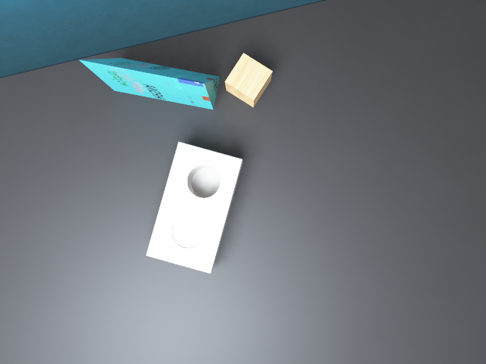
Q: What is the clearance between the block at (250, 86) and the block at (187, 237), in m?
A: 0.059 m
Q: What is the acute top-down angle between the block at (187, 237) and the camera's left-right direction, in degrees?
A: 75 degrees
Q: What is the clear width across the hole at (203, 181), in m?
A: 0.032 m
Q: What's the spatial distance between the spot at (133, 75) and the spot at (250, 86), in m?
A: 0.112 m
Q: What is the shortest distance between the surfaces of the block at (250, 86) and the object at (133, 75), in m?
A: 0.009 m
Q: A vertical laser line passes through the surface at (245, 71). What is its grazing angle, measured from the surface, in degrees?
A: 90 degrees
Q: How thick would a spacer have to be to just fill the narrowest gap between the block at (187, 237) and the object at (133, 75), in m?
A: 0.044 m
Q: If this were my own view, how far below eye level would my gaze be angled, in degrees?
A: 87 degrees
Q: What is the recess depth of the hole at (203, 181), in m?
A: 0.034 m
